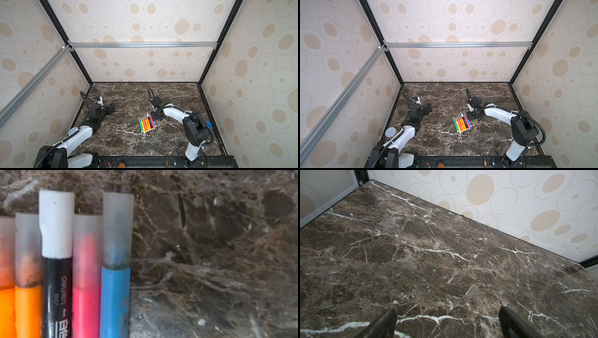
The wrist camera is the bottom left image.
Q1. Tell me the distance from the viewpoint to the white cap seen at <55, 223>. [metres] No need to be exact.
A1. 0.12 m

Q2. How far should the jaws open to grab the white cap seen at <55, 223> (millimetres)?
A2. 16 mm

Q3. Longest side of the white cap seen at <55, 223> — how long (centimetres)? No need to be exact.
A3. 3 cm

